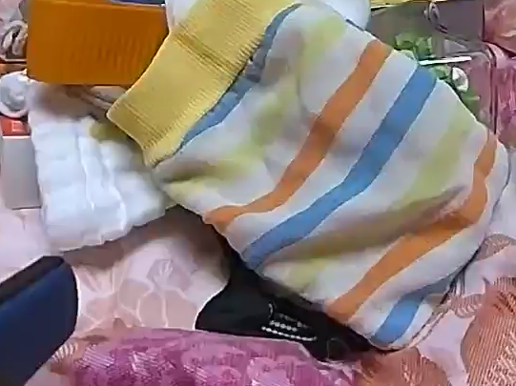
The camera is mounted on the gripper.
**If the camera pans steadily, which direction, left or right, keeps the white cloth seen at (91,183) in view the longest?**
left

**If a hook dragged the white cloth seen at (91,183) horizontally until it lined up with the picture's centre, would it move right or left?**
right

